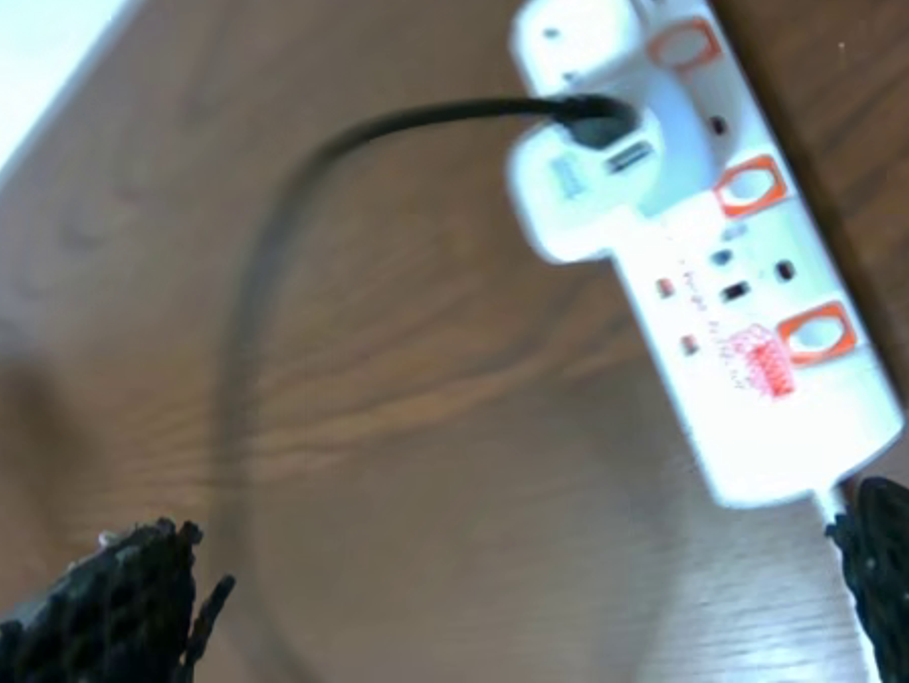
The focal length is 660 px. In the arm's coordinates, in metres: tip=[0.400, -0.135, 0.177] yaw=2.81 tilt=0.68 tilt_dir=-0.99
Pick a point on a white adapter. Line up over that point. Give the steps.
White adapter: at (681, 201)
Where the gripper would land: (737, 407)
Offset right in the picture ≈ -0.013 m
Offset up in the picture ≈ 0.068 m
Picture right, in the arm's axes = (cos(yaw), sin(yaw)) = (cos(2.81), sin(2.81)) = (-0.946, 0.326)
Picture up, in the arm's axes = (-sin(yaw), cos(yaw)) = (-0.326, -0.946)
Move = offset right × picture right + offset up × picture up = -0.013 × (-0.946, 0.326) + 0.068 × (-0.326, -0.946) = (-0.010, -0.069) m
New position = tip + move = (0.400, -0.135) + (-0.010, -0.069) = (0.390, -0.204) m
Length of the move = √((-0.010)² + (-0.069)²) = 0.070 m
Lined up to begin with (within 0.02 m)? 0.070 ≥ 0.02, so no
